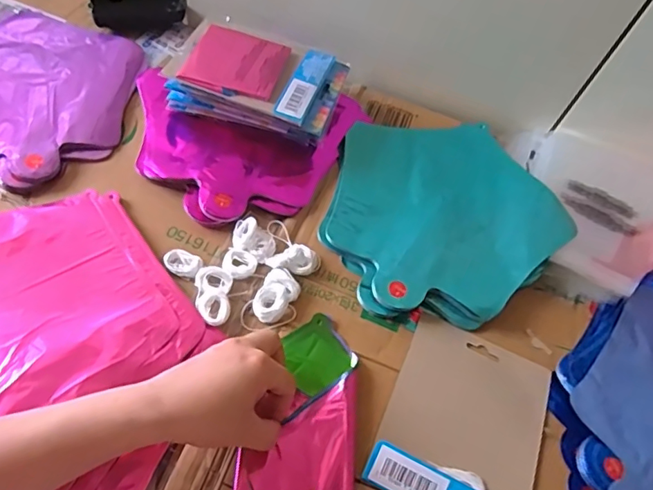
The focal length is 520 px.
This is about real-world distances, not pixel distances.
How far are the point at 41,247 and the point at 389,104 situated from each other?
41.5 centimetres

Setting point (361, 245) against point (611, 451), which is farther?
point (361, 245)

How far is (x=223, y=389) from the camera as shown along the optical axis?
326 mm

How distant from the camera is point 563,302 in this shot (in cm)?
51.3

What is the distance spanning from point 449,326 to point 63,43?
20.60 inches

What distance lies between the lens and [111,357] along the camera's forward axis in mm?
379

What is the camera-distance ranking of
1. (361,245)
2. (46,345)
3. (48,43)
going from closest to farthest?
1. (46,345)
2. (361,245)
3. (48,43)

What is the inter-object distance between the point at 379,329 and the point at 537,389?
0.439 feet

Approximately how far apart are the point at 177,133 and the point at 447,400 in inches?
14.02

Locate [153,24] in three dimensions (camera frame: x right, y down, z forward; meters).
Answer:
(-0.220, -0.280, 0.637)

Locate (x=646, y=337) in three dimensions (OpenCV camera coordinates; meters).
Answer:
(0.274, 0.079, 0.492)

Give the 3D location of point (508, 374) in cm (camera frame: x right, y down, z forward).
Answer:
(14.7, 10.6, 45.5)

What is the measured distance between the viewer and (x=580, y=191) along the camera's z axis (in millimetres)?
577

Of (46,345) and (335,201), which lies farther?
(335,201)

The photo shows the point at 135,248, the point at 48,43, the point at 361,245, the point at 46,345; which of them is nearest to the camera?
the point at 46,345

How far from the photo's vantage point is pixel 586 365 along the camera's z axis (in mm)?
461

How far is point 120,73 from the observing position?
22.09 inches

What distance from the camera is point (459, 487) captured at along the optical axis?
0.384 metres

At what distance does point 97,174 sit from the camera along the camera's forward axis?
19.21 inches

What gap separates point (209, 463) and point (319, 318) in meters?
0.140

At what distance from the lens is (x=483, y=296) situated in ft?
1.541

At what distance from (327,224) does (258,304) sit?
0.364ft
